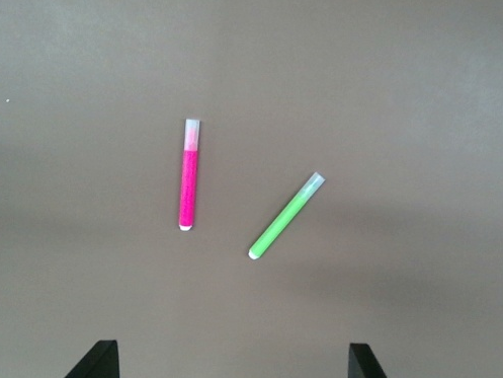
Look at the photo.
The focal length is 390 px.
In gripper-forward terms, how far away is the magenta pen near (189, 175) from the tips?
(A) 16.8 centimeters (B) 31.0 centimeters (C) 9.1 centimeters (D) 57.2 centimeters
B
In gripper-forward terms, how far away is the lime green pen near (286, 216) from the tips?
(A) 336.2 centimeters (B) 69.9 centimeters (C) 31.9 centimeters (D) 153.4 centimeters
C
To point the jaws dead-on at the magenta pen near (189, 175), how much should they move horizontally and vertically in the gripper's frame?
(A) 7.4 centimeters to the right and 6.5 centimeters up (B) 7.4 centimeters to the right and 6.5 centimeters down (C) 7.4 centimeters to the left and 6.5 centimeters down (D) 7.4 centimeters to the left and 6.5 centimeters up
D
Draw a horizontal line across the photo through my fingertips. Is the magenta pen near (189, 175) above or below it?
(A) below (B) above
B
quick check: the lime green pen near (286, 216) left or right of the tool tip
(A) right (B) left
A
